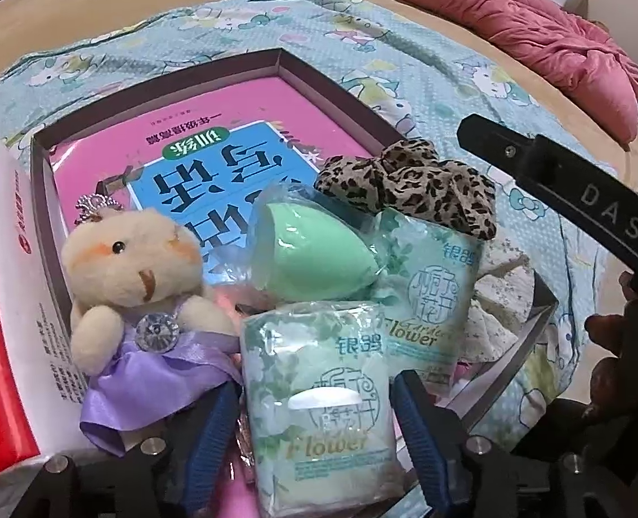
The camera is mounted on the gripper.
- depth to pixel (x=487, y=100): 13 inches.
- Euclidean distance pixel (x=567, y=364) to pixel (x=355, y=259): 8 inches.
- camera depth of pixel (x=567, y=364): 8 inches.
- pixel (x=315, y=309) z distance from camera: 5 inches.
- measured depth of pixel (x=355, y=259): 5 inches.
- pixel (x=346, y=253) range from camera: 5 inches.
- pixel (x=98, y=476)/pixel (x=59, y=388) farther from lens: Pixel (x=59, y=388).
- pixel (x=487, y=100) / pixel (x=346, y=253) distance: 13 inches.
